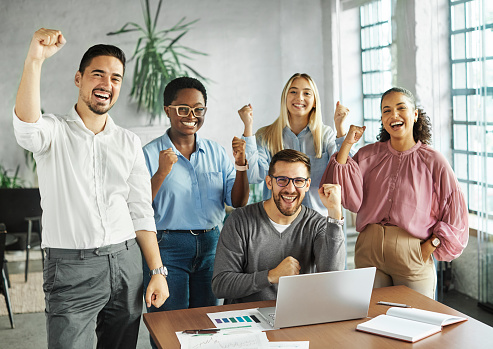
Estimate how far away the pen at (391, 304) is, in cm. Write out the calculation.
Edges: (377, 302), (410, 306)
True size across the view ~ 12.5 cm
Apparent size = sqrt((410 - 377)**2 + (306 - 302)**2) = 33 px
Focal length ~ 580 px
Distance = focal length * true size / apparent size = 580 * 12.5 / 33 = 219.7 cm
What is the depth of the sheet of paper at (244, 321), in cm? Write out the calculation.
Edges: (207, 313), (274, 329)
True size across the view ~ 24.3 cm
Apparent size = sqrt((274 - 207)**2 + (329 - 313)**2) = 69 px
Distance = focal length * true size / apparent size = 580 * 24.3 / 69 = 204.3 cm
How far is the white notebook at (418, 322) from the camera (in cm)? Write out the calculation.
Edges: (356, 329), (467, 318)
True size across the view ~ 37.7 cm
Apparent size = sqrt((467 - 356)**2 + (329 - 318)**2) = 112 px
Distance = focal length * true size / apparent size = 580 * 37.7 / 112 = 195.2 cm
